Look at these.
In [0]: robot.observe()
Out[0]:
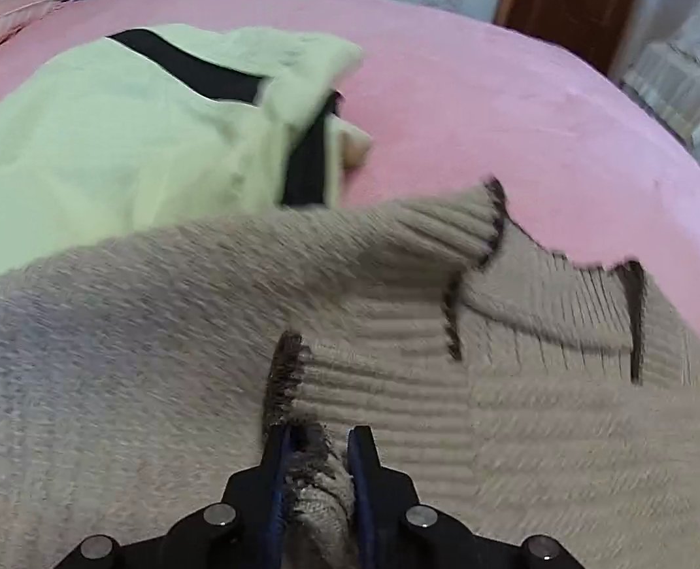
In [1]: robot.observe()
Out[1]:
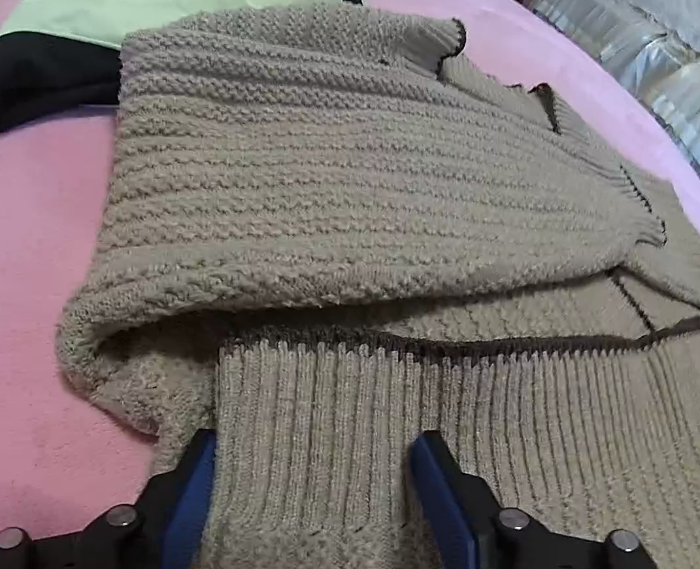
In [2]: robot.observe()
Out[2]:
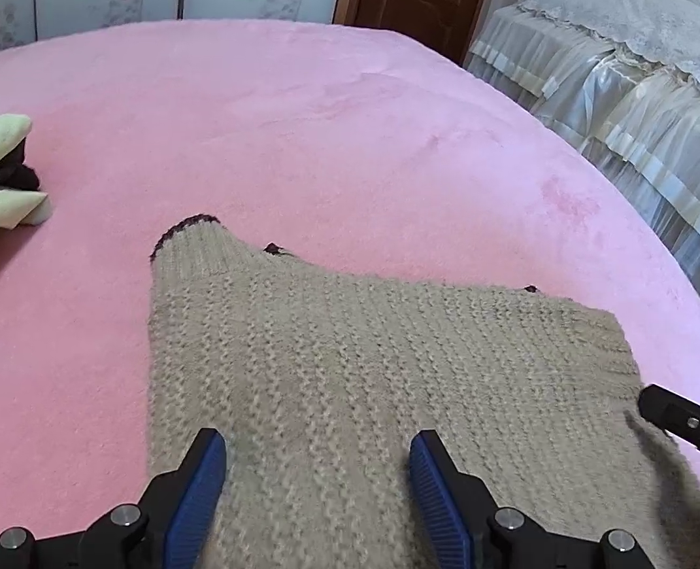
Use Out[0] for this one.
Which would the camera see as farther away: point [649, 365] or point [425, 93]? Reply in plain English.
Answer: Between point [649, 365] and point [425, 93], the one lying at greater depth is point [425, 93].
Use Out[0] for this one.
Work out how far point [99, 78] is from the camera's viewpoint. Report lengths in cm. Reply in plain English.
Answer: The camera's distance to point [99, 78] comes out to 22.0 cm.
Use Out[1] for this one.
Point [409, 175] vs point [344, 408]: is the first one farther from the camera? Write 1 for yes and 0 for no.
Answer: 1
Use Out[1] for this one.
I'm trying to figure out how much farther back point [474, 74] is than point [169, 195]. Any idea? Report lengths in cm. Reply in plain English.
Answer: Point [474, 74] sits deeper in the scene than point [169, 195], by 14.9 cm.
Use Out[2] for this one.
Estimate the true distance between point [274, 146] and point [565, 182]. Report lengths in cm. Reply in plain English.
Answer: From point [274, 146] to point [565, 182] it is 37.5 cm.
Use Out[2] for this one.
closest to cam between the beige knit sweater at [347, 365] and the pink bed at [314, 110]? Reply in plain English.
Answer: From the camera's viewpoint, the closer of the beige knit sweater at [347, 365] and the pink bed at [314, 110] is the beige knit sweater.
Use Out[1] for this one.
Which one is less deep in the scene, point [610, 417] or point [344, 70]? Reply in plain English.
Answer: For point [610, 417] versus point [344, 70], closer to the camera is point [610, 417].
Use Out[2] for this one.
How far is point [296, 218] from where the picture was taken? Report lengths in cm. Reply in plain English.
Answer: Looking through the camera, point [296, 218] is about 28.6 cm away.
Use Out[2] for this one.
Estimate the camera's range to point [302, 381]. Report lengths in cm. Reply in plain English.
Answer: The distance from the camera to point [302, 381] is 13.3 cm.
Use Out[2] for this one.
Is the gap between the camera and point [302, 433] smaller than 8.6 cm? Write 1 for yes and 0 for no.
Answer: 0
